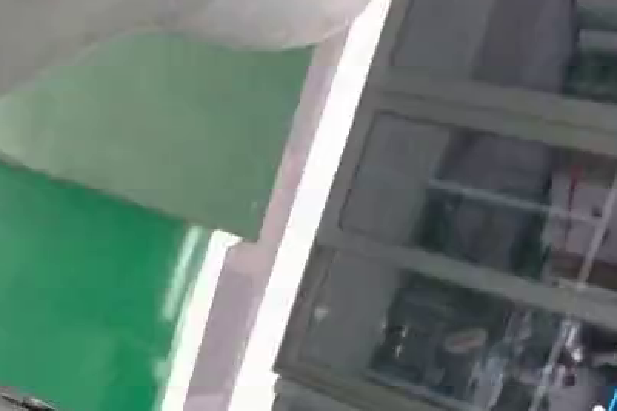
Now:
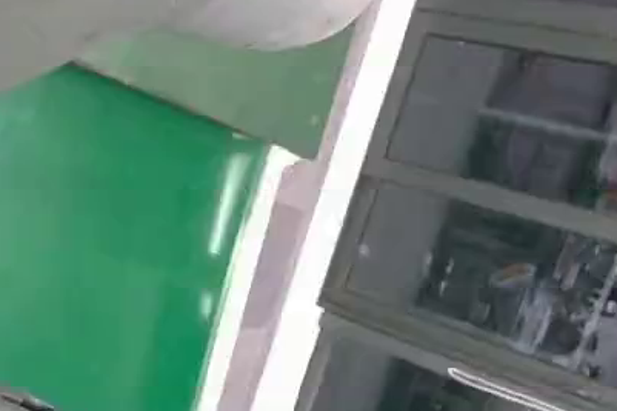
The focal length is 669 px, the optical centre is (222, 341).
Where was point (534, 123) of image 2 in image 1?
[480, 196]
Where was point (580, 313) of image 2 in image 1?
[531, 376]
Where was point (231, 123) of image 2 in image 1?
[171, 211]
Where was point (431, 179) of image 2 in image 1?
[384, 247]
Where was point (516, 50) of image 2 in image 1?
[461, 128]
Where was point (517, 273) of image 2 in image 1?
[469, 339]
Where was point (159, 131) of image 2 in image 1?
[98, 218]
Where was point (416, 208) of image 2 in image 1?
[370, 275]
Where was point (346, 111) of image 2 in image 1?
[301, 182]
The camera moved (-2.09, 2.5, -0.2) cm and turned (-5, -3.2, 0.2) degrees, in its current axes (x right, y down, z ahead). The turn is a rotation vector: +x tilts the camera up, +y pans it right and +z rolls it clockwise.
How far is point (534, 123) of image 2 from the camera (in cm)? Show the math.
Match in image 1: (480, 196)
Lens distortion: small
With the camera's turn undone = (480, 196) rotated by (5, 3.2, -0.2) degrees = (530, 128)
Disparity in y = 128 − 123 = 5 px, too small to triangulate
Depth by eye ≈ 244.1 cm
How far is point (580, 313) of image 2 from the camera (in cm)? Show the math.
Match in image 1: (531, 376)
Lens distortion: small
With the camera's turn undone = (531, 376) rotated by (5, 3.2, -0.2) degrees = (577, 317)
Disparity in y = 317 − 313 = 4 px, too small to triangulate
Depth by eye ≈ 242.3 cm
